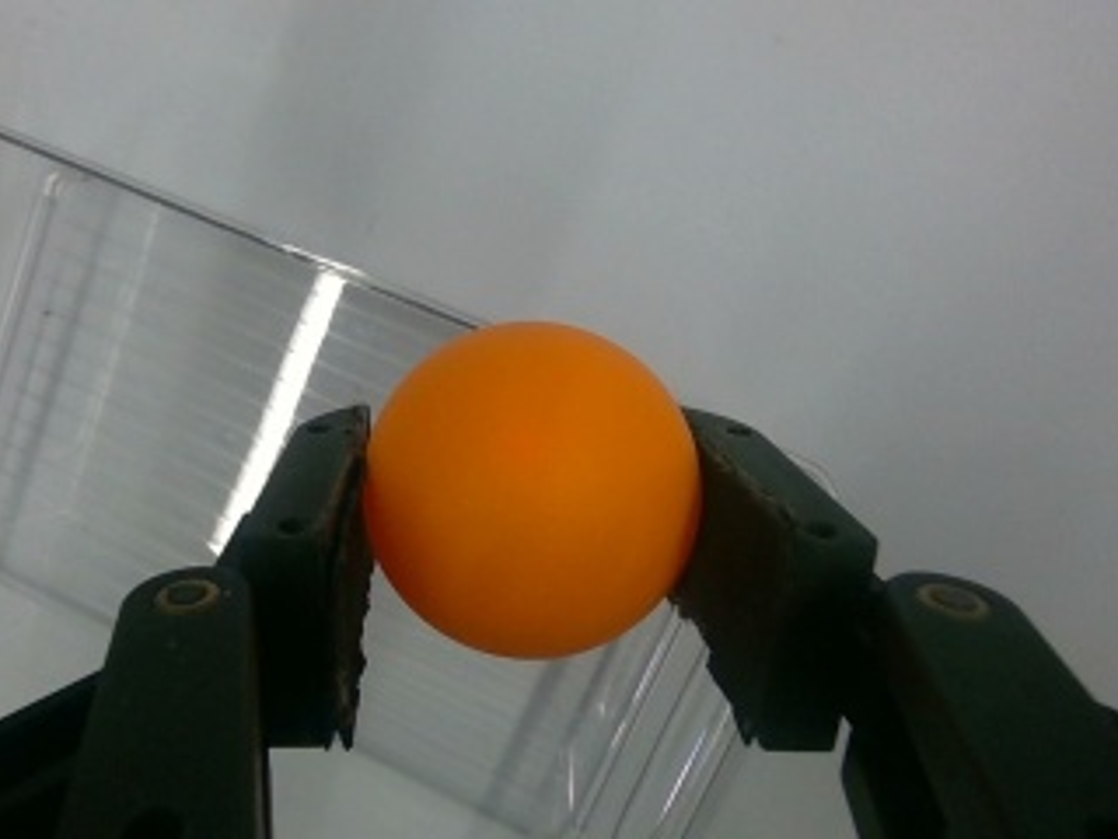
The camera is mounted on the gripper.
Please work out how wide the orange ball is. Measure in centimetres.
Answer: 3.5 cm.
